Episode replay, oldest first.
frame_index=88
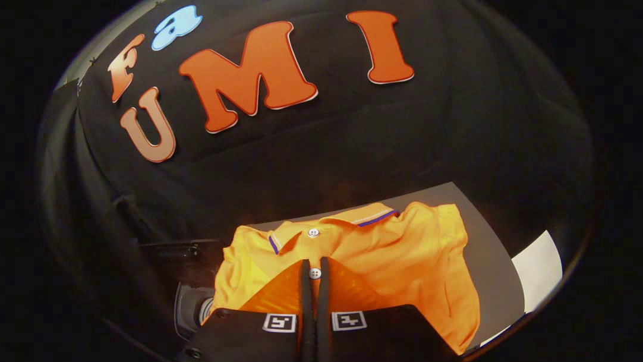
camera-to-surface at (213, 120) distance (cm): 52.8
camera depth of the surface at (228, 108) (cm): 51.0
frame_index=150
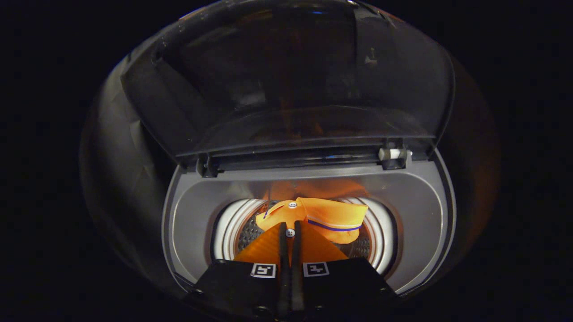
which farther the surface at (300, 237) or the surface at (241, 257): surface at (300, 237)
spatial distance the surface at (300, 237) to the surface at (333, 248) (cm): 3.2
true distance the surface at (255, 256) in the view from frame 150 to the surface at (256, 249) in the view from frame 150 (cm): 1.0
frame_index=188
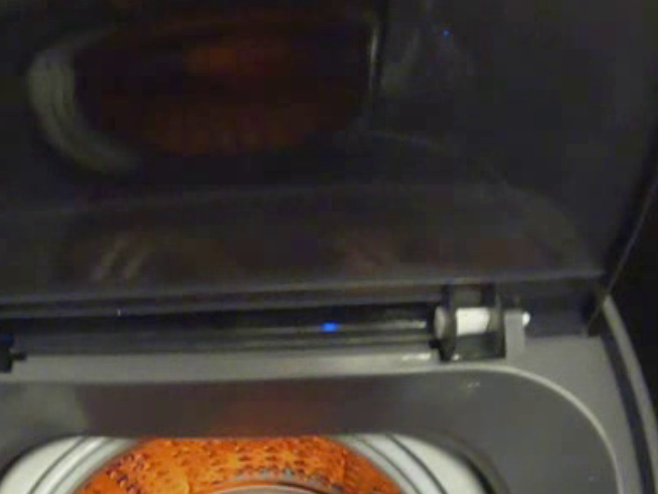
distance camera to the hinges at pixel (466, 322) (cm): 25.3
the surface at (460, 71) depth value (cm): 18.7
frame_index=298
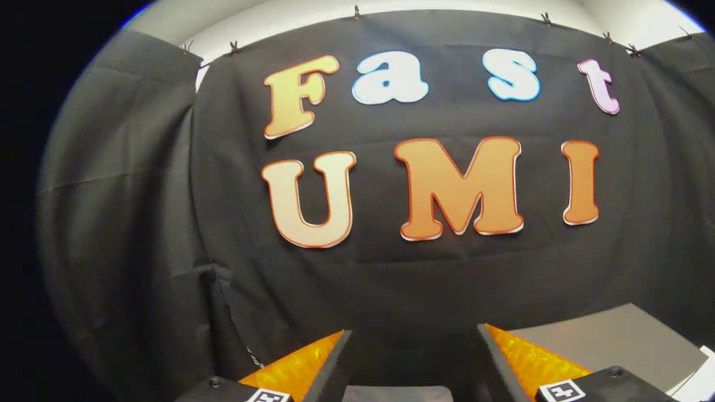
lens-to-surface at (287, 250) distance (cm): 86.9
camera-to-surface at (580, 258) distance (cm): 60.3
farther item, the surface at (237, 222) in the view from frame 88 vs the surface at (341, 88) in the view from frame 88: surface at (237, 222) in the view from frame 88
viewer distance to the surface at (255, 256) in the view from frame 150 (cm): 8.1
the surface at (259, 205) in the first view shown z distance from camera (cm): 75.6
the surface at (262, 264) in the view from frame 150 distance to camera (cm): 6.6
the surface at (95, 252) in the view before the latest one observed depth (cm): 22.8
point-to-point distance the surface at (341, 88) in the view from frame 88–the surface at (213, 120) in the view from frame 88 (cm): 42.4
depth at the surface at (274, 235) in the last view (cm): 88.0
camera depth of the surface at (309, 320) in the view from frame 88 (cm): 6.5
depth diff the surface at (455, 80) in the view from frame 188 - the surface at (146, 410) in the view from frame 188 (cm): -5.9
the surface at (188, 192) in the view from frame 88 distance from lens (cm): 70.6
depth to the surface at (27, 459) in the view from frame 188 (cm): 26.2
